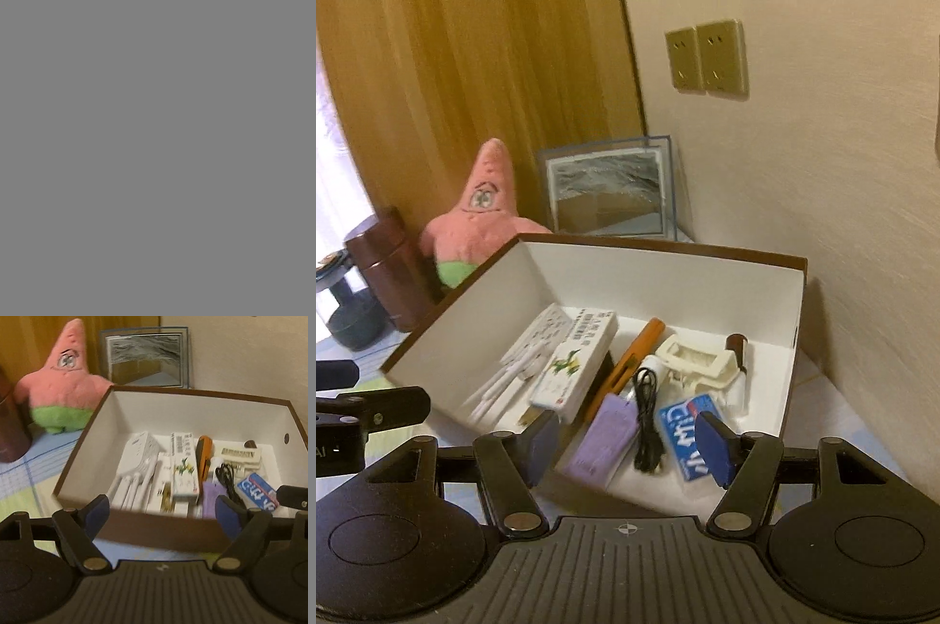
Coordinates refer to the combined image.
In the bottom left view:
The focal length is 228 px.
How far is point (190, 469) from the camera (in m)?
0.329
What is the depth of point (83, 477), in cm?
30.9
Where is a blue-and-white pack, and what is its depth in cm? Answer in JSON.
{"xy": [256, 490], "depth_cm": 33.3}
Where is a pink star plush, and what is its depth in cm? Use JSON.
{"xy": [65, 378], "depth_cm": 40.6}
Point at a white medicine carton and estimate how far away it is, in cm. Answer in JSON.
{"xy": [184, 469], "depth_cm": 32.9}
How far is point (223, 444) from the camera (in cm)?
45.2
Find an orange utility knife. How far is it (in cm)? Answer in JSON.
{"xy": [203, 456], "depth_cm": 38.9}
